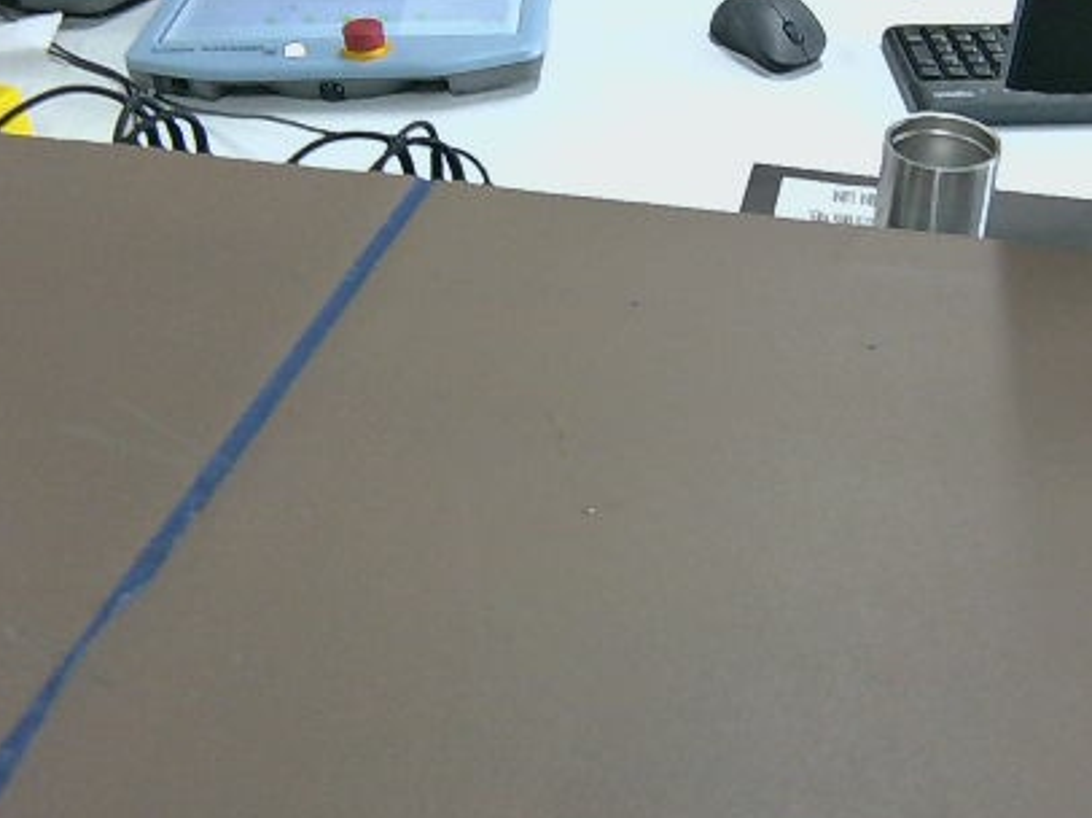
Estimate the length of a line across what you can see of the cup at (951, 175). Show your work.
Physical size: about 5.2 cm
Edge pixels: (883, 166), (992, 181)
Apparent size = sqrt((992 - 883)^2 + (181 - 166)^2) = 110 px
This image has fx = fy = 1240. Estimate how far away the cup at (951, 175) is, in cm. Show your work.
Depth = focal length * physical size / apparent size = 1240 * 5.2 / 110 = 58.6 cm
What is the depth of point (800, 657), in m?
0.38
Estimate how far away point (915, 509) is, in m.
0.43
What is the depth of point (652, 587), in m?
0.40
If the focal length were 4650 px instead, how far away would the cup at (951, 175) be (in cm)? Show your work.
Depth = focal length * physical size / apparent size = 4650 * 5.2 / 110 = 219.8 cm
